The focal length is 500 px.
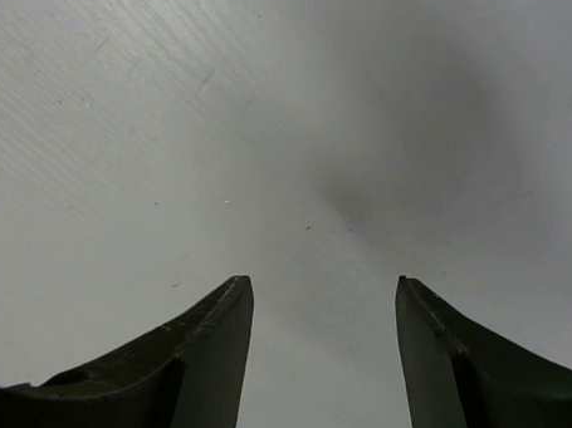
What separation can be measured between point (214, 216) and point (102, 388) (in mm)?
140

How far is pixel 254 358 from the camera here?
0.821 feet

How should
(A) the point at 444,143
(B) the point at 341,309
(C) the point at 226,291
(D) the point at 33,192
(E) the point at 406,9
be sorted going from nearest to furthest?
(C) the point at 226,291, (E) the point at 406,9, (A) the point at 444,143, (D) the point at 33,192, (B) the point at 341,309

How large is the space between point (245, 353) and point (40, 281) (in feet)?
0.448

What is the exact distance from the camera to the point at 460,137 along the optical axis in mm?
179

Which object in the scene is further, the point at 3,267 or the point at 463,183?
the point at 3,267

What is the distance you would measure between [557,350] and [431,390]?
17.5cm

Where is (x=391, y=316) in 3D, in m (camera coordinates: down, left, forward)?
(0.048, -0.050, 0.229)

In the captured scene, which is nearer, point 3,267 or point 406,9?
point 406,9

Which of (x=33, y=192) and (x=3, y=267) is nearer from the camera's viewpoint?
(x=33, y=192)

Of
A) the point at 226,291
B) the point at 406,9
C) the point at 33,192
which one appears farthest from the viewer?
the point at 33,192

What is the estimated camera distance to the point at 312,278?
0.220 metres

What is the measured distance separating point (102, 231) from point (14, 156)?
4.4cm

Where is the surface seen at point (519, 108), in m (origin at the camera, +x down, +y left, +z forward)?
(-0.038, -0.084, 0.172)

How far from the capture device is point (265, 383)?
260mm

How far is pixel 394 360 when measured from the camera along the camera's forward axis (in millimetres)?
244

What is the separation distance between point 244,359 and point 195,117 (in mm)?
91

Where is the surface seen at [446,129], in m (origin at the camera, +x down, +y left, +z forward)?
(-0.031, -0.059, 0.178)

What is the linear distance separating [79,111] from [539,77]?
165mm

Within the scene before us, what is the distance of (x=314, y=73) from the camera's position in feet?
0.562

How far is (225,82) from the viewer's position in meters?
0.176

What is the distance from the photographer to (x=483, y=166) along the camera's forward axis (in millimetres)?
185

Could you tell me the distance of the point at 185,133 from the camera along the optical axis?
0.187m
